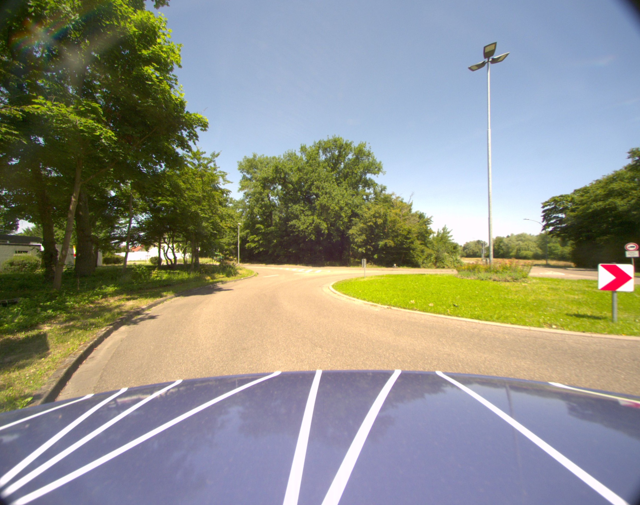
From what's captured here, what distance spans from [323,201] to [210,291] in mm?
18604

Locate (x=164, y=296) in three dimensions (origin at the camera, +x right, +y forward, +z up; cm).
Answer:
(-617, 920, -174)

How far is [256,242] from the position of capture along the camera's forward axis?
36624mm

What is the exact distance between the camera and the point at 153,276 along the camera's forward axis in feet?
41.7

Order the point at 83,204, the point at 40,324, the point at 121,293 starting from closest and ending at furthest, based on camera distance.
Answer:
the point at 40,324 < the point at 121,293 < the point at 83,204

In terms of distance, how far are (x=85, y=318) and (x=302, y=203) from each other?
2802 cm

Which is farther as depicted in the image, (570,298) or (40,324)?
(570,298)

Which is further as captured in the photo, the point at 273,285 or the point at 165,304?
the point at 273,285

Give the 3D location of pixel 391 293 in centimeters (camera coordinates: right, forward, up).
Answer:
(266, 868, -151)

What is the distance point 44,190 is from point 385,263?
27378 millimetres

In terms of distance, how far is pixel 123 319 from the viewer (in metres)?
5.98

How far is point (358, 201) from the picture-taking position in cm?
3162

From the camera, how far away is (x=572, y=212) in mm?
33021

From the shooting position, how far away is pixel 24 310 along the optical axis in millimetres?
5452

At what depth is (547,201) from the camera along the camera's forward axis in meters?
34.2

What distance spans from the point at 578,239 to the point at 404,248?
978 inches

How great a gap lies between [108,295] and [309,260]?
87.0ft

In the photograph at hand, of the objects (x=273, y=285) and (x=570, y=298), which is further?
(x=273, y=285)

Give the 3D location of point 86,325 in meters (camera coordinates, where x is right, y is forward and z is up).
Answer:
(-5.49, 5.45, -1.71)

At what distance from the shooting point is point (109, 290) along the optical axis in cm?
941

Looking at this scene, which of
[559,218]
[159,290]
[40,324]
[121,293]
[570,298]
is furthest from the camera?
[559,218]

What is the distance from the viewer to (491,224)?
33.2 ft

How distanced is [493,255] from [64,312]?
14.7 meters
